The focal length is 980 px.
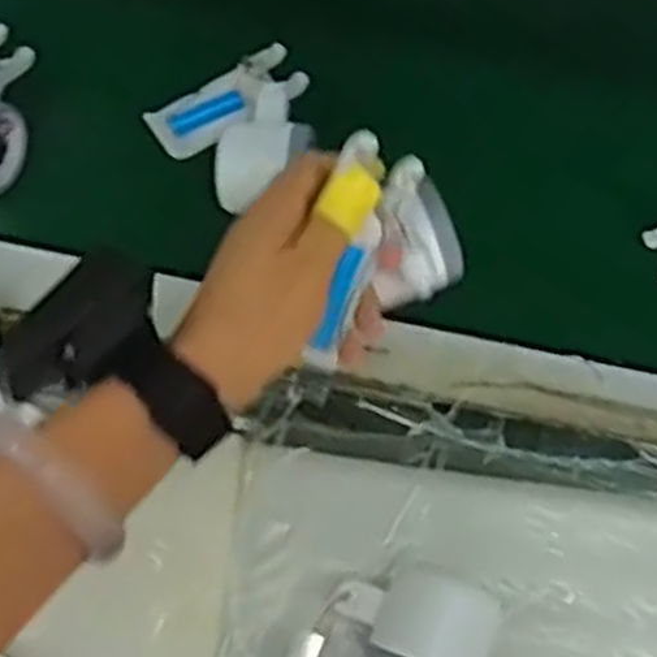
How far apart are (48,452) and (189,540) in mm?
183

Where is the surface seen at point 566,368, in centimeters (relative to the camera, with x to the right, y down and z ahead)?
(14.6, 2.5, 59.2)

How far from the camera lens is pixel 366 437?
0.584m

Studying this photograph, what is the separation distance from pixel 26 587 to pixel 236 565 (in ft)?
0.601

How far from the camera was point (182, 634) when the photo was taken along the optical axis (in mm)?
558

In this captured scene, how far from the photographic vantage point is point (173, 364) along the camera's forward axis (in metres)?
0.405

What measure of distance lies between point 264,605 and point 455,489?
12.1 cm

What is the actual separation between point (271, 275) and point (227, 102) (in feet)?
0.920

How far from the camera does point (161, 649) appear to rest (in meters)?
0.557

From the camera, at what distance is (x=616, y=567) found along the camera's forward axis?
55.4 cm

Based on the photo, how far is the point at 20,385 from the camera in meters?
0.398

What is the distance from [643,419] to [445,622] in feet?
0.546

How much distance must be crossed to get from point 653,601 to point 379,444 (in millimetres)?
174

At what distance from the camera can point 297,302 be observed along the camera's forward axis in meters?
0.420

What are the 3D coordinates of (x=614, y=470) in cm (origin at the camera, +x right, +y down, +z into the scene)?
(16.8, 8.3, 57.0)

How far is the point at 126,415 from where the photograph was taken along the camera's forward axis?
0.392 metres

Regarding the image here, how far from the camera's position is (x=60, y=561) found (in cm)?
39.2

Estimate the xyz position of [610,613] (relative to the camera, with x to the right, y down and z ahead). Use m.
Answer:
(0.156, 0.156, 0.546)
